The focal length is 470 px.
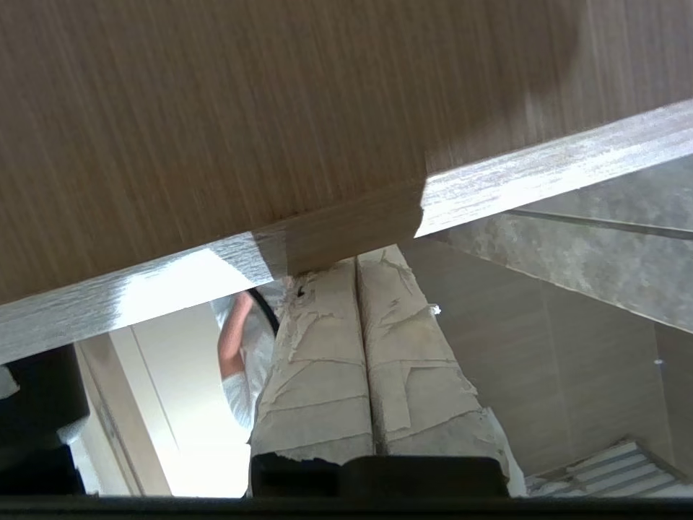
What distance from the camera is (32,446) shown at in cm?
20.5

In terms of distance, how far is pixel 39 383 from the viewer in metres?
0.210

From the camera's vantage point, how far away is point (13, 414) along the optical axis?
20.0 cm

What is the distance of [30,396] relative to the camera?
0.205 metres

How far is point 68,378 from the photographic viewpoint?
22.4 cm
